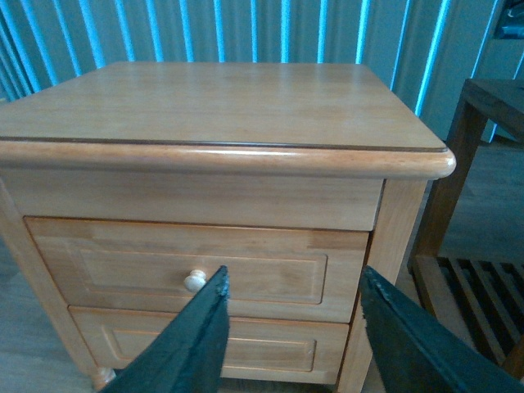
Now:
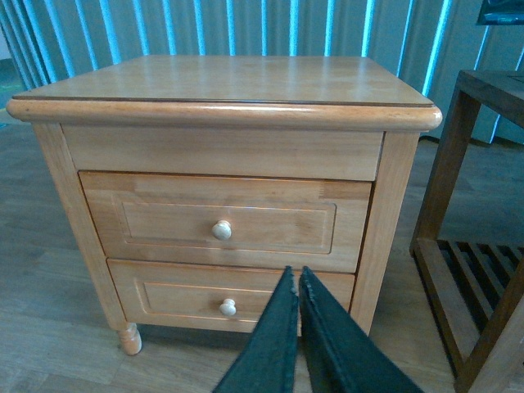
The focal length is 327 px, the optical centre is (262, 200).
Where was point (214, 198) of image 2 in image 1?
[185, 247]
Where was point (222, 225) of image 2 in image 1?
[195, 277]
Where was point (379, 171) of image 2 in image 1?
[378, 220]
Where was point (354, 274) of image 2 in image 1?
[349, 324]
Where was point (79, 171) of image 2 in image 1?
[24, 217]
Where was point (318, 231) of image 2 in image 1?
[306, 282]
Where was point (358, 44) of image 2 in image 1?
[353, 43]
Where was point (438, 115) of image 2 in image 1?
[451, 160]
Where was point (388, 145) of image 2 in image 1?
[389, 193]
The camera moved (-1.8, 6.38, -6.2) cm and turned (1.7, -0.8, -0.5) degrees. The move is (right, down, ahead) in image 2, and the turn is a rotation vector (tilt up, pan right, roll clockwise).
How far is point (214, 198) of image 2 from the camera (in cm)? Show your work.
Same point in image 1: (185, 247)
Lens distortion: small
Without the rotation = (185, 247) rotated by (-1.7, 0.8, 0.5) degrees = (189, 256)
Disparity in y = 256 − 198 = 58 px
Pixels from centre = 256 − 200 = 56 px
Depth = (focal length × move down − pixels from centre × move ahead) / disparity = (327 × 6.38 − 56 × (-6.2)) / 58 = (2086.26 − (-347.2)) / 58 = 2433.46 / 58 = 42.0 cm
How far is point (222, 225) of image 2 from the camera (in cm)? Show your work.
Same point in image 1: (195, 277)
Lens distortion: small
Without the rotation = (195, 277) rotated by (-1.7, 0.8, 0.5) degrees = (199, 287)
Disparity in y = 287 − 225 = 62 px
Pixels from centre = 287 − 200 = 87 px
Depth = (focal length × move down − pixels from centre × move ahead) / disparity = (327 × 6.38 − 87 × (-6.2)) / 62 = (2086.26 − (-539.4)) / 62 = 2625.66 / 62 = 42.3 cm
